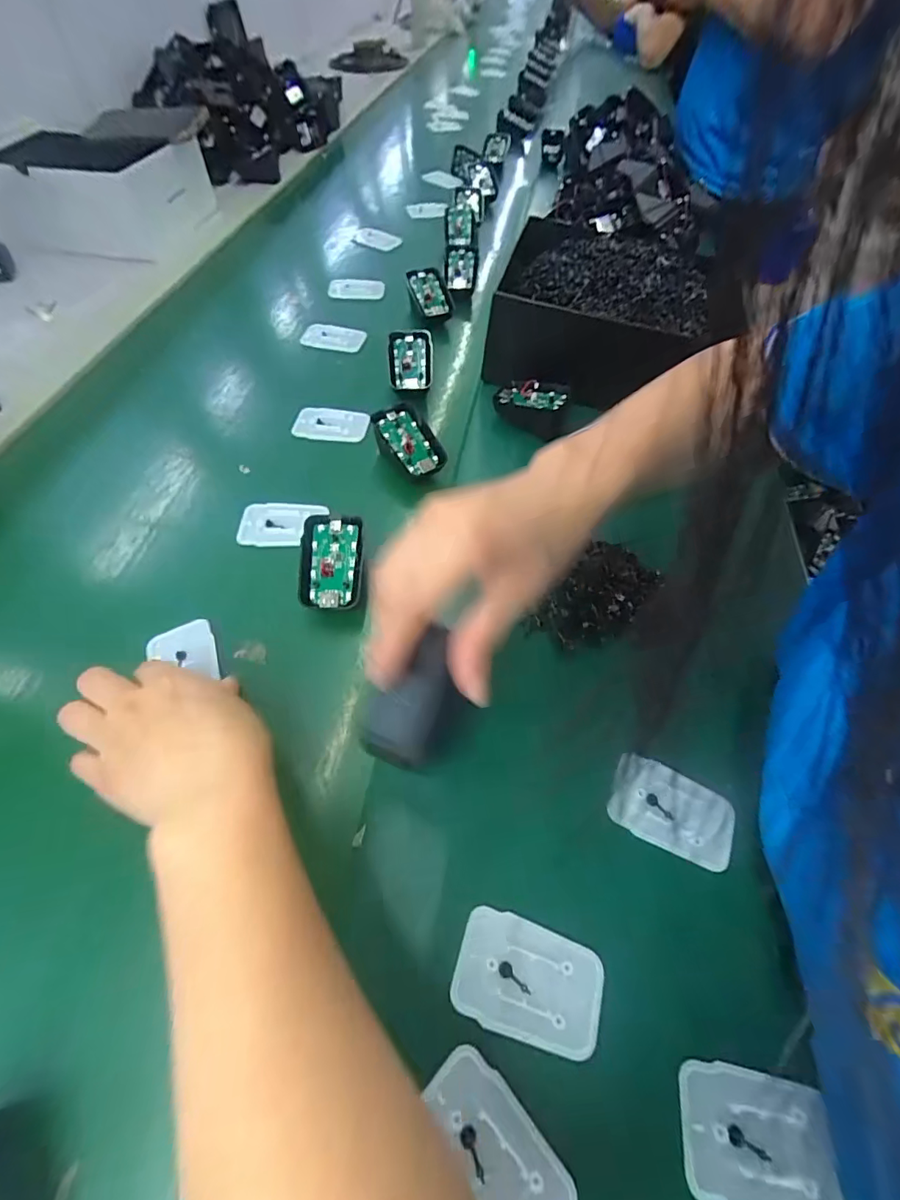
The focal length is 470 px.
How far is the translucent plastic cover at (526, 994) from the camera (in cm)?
22.8
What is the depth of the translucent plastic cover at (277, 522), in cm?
38.7
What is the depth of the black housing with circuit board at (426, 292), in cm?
55.8
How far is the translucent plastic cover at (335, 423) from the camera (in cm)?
45.9
